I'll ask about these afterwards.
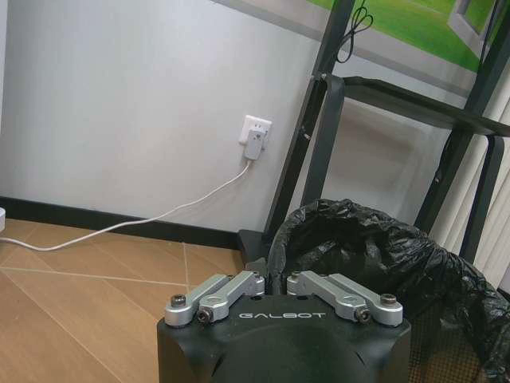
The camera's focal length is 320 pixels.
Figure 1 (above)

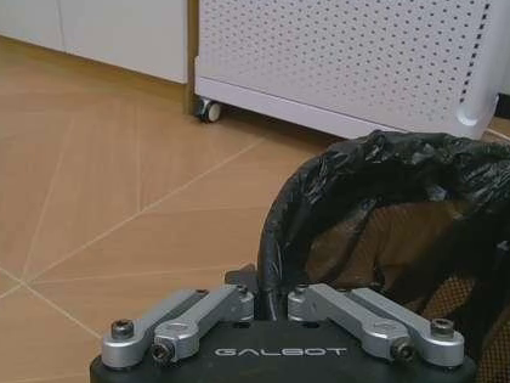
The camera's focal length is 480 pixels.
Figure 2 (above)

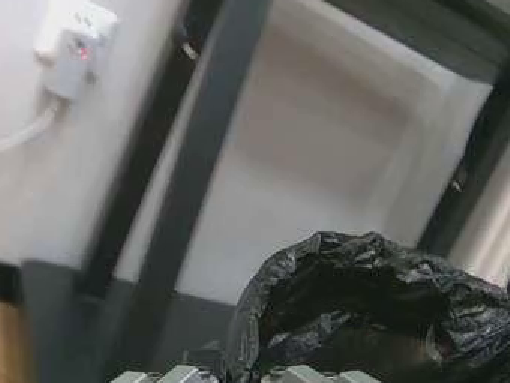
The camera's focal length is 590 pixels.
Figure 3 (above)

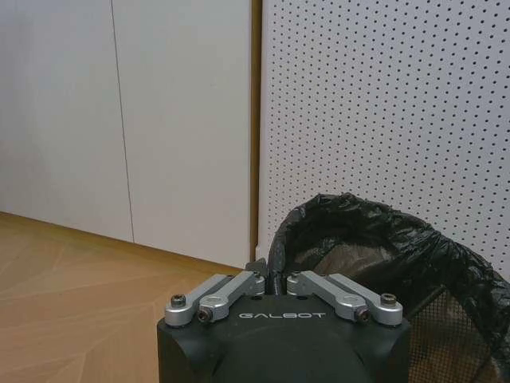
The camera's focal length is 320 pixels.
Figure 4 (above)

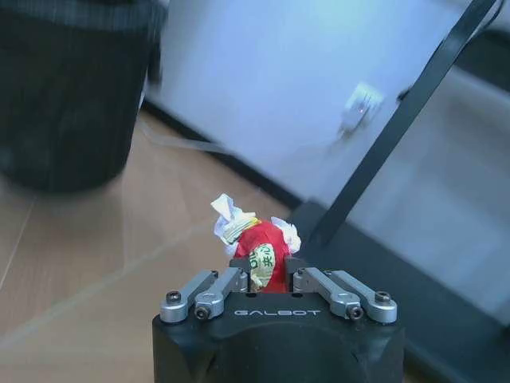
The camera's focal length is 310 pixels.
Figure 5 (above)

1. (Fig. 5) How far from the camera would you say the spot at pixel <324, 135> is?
37.1 inches.
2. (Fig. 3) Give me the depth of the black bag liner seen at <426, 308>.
10.9 inches.
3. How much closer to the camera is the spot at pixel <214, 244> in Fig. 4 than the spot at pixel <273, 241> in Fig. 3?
5.9 inches.
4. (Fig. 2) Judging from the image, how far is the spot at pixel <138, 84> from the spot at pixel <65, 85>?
7.2 inches.
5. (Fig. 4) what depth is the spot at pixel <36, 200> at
44.0 inches.
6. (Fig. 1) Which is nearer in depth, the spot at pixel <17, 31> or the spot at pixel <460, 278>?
The spot at pixel <460, 278>.
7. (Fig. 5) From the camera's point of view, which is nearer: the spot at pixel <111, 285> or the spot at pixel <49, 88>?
The spot at pixel <49, 88>.
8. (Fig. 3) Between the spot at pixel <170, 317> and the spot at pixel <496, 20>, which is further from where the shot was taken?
The spot at pixel <170, 317>.
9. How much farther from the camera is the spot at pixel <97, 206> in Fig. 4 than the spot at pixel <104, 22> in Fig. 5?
28.2 inches.
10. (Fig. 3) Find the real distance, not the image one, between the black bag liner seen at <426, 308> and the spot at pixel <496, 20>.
18.7 inches.
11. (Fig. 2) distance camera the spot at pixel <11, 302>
21.6 inches.
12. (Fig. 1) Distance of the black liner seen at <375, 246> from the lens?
10.7 inches.
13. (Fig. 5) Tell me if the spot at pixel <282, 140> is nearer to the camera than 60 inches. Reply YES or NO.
YES.
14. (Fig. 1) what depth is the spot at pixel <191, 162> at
36.7 inches.
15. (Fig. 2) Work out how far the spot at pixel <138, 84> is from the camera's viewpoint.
47.1 inches.
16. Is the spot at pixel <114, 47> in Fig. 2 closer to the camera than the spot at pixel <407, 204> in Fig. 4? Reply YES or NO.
NO.
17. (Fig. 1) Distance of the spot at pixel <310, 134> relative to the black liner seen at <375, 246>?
24.4 inches.
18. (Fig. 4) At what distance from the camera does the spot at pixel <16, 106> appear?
41.0 inches.
